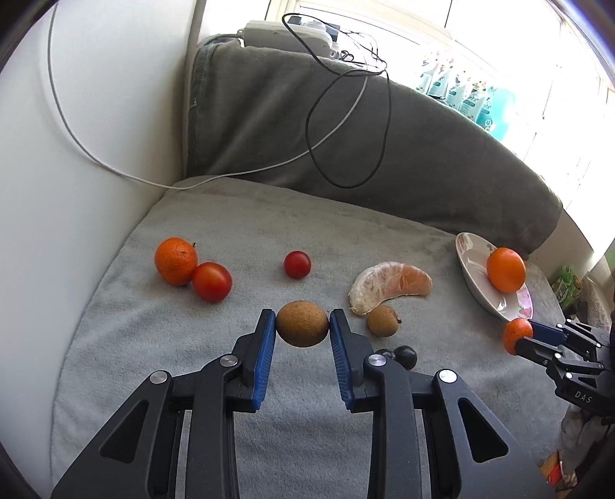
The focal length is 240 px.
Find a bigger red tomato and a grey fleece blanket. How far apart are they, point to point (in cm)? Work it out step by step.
Bigger red tomato: at (212, 281), depth ≈ 17.2 cm
Grey fleece blanket: at (231, 223), depth ≈ 25.3 cm
Offset in the image plane ≈ 5.7 cm
Depth offset = 25.3 − 17.2 = 8.1 cm
Distance = √(offset in the image plane² + depth offset²) = √(5.7² + 8.1²) = 9.9 cm
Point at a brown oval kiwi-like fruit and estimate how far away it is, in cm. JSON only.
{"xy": [302, 323], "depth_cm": 11.1}
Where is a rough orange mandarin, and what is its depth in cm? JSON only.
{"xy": [176, 260], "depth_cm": 16.7}
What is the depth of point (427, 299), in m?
0.24
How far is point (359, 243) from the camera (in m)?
0.28
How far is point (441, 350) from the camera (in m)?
0.19
